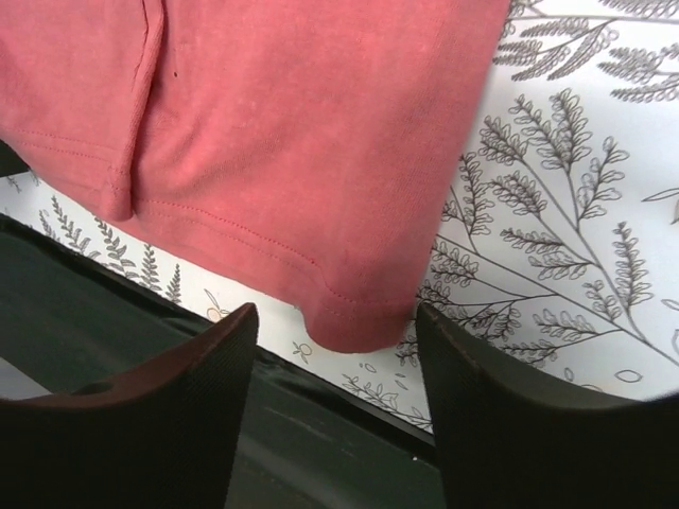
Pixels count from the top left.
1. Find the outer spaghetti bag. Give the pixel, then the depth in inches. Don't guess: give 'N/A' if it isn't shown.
N/A
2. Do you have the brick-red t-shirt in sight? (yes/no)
yes
